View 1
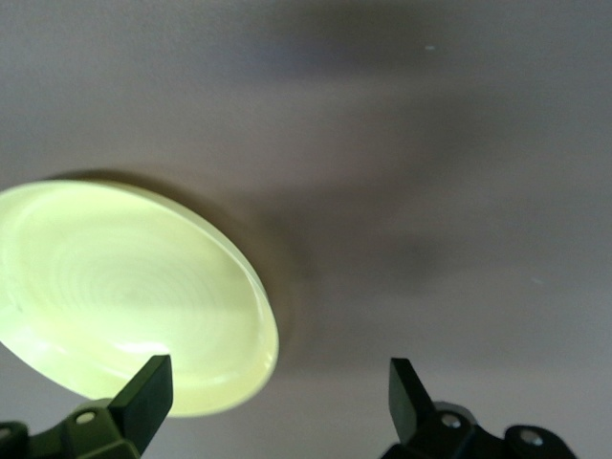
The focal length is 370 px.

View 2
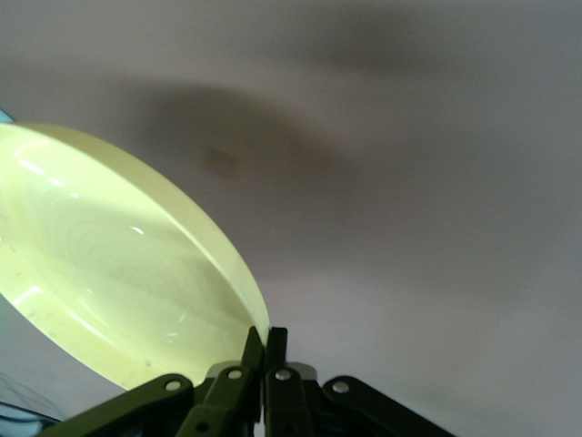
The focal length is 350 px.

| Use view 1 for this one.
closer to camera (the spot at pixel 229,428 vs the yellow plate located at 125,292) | the yellow plate located at 125,292 |
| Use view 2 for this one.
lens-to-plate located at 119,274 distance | 18.3 centimeters |
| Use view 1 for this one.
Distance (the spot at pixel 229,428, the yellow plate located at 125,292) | 15.4 centimeters |
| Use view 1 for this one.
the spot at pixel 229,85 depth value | 15.8 centimeters |
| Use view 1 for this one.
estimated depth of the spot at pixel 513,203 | 17.4 centimeters |
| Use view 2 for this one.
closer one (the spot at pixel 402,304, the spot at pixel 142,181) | the spot at pixel 142,181 |
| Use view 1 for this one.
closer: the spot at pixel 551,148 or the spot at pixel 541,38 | the spot at pixel 541,38 |
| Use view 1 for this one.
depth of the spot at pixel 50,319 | 24.6 centimeters |
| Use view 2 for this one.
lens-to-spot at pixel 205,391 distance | 11.6 centimeters |
